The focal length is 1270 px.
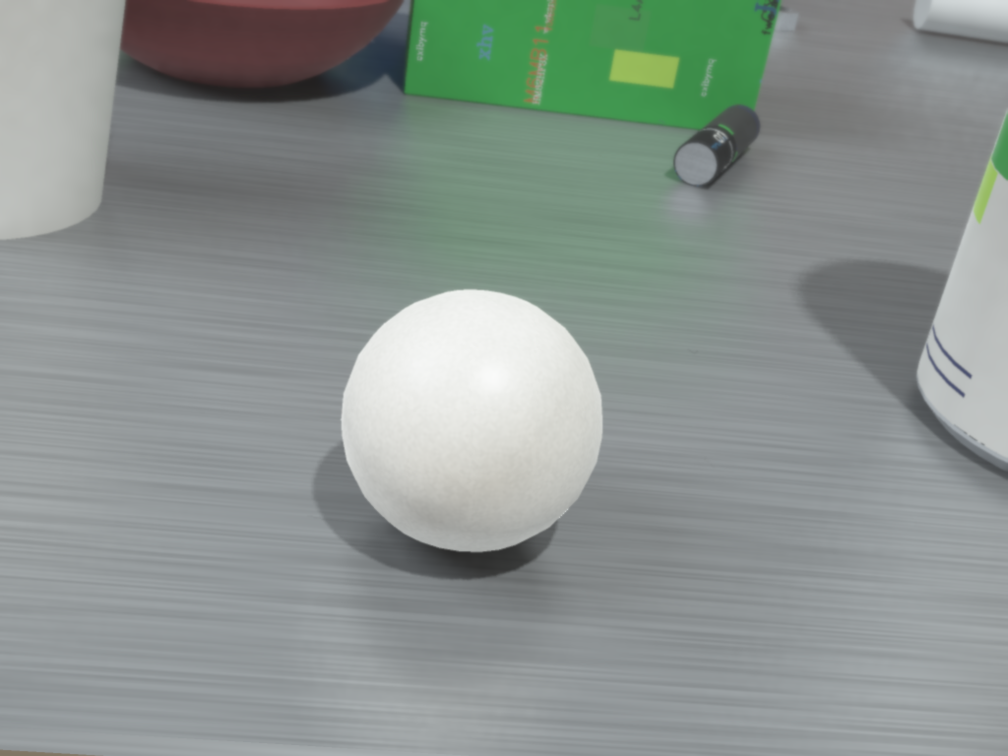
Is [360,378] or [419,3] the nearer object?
[360,378]

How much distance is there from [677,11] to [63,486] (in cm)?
27.8

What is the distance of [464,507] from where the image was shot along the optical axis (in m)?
0.192

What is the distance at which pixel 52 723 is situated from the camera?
169mm

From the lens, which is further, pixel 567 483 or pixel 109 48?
pixel 109 48

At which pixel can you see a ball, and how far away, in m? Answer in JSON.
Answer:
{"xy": [472, 420], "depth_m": 0.188}

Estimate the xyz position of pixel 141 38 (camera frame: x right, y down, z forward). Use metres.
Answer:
(-0.108, -0.101, 0.379)

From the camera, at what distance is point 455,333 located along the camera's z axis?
0.634ft

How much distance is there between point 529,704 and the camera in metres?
0.185

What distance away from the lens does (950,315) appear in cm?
27.0

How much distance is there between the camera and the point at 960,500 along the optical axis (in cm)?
25.1

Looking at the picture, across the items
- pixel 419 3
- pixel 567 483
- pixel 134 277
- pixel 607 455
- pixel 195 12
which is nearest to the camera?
pixel 567 483

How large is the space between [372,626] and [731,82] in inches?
11.37

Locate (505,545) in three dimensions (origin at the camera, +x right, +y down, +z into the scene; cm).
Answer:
(0.0, 2.7, 20.4)

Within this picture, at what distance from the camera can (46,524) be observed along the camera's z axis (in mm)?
205

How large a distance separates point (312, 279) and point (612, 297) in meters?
0.072

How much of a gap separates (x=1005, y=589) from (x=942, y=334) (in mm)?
66

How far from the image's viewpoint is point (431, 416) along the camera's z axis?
0.620 feet
